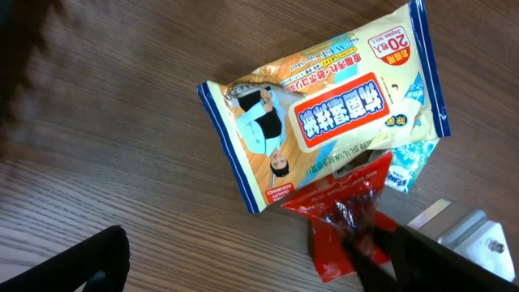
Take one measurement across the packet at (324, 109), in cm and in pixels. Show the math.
True size ~ 21.7 cm
Edges: (224, 150), (434, 66)
Size in the image = sqrt((434 - 224)**2 + (150 - 66)**2) = 226 px
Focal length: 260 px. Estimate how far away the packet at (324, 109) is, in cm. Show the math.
Distance from the camera = focal length * true size / size in the image = 260 * 21.7 / 226 = 25.0 cm
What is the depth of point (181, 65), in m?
0.249
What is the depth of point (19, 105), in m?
0.236
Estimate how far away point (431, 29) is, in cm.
27.8
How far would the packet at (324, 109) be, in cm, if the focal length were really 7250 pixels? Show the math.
Distance from the camera = focal length * true size / size in the image = 7250 * 21.7 / 226 = 696.1 cm
